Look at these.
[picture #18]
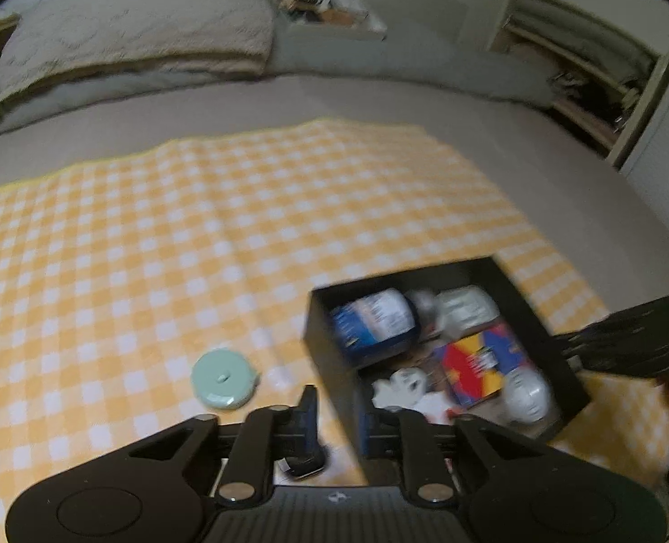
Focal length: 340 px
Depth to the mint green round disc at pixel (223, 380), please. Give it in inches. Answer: about 9.2 inches
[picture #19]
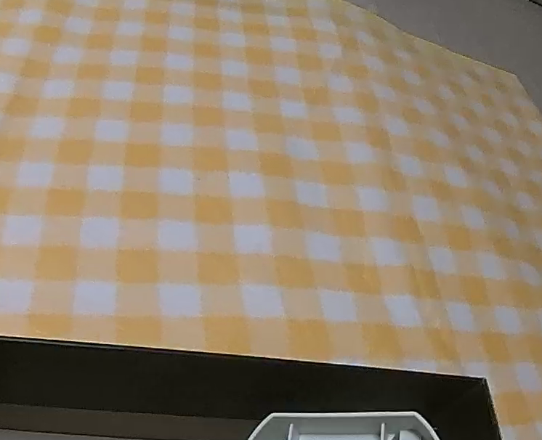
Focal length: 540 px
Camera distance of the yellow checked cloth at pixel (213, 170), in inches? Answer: about 12.2 inches
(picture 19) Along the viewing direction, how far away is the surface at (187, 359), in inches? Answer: about 6.2 inches
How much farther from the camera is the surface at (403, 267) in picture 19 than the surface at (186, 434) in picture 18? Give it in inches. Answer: 8.7 inches
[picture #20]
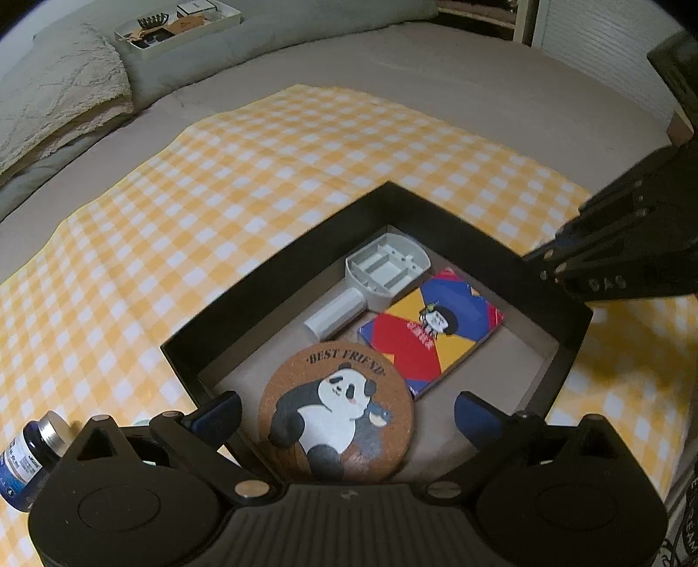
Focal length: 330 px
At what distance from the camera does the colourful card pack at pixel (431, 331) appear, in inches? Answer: about 8.4 inches
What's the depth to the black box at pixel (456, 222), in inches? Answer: about 8.5 inches
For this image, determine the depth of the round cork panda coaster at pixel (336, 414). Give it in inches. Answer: about 6.8 inches
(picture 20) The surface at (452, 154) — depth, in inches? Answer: about 14.5 inches
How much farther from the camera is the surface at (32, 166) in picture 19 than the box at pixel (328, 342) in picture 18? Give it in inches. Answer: 2.0 inches
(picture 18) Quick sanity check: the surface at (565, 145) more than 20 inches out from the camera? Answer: yes
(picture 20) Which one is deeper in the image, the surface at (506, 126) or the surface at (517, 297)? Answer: the surface at (506, 126)
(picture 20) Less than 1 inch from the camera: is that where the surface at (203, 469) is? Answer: no
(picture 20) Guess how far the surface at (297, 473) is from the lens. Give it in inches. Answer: about 6.2 inches
